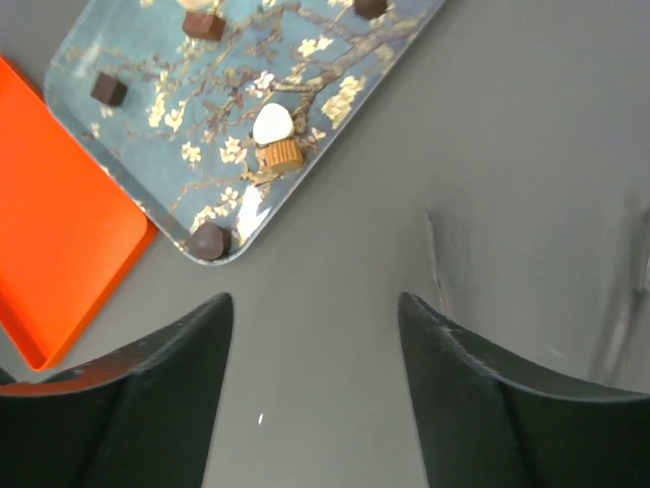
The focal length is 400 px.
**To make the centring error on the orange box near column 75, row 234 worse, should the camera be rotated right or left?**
Right

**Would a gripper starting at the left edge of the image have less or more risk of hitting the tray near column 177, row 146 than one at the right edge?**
More

